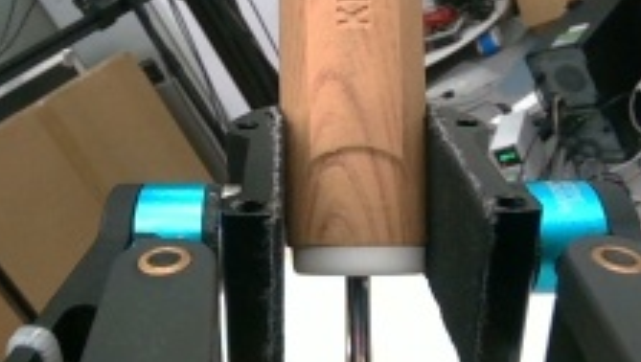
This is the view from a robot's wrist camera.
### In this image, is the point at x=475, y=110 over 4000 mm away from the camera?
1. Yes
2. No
2

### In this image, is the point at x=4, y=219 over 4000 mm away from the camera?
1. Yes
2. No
2

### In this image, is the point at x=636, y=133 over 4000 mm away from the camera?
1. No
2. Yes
1

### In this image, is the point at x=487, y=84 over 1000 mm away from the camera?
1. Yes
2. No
1

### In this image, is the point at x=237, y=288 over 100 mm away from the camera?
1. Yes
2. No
2

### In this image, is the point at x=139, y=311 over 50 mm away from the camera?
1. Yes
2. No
1

